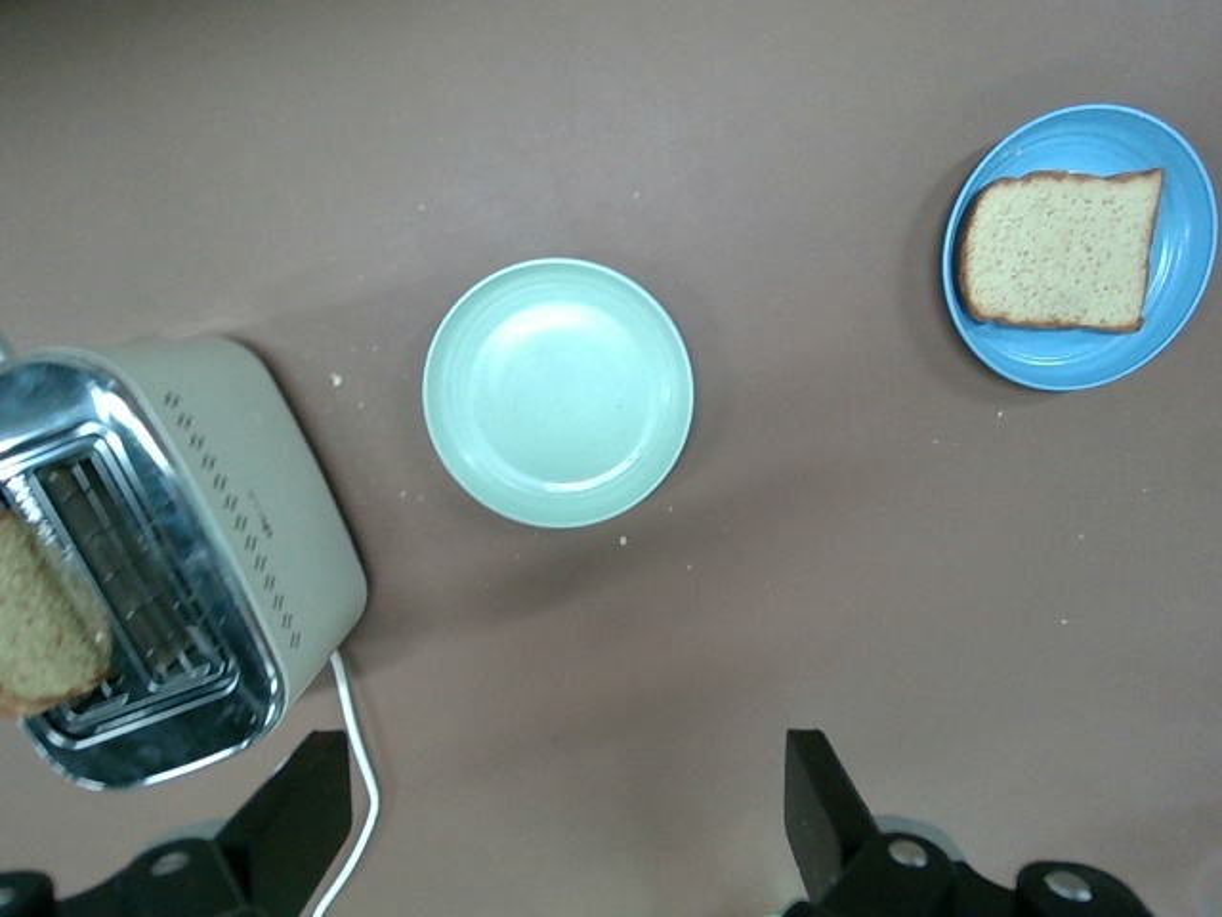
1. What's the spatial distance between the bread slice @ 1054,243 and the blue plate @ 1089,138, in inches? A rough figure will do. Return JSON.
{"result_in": 3}
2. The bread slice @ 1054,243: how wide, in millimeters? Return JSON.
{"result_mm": 135}
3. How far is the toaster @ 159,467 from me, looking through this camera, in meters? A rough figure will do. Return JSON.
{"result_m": 0.39}
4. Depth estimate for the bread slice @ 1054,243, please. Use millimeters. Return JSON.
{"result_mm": 525}
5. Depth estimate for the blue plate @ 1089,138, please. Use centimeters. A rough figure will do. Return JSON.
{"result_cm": 53}
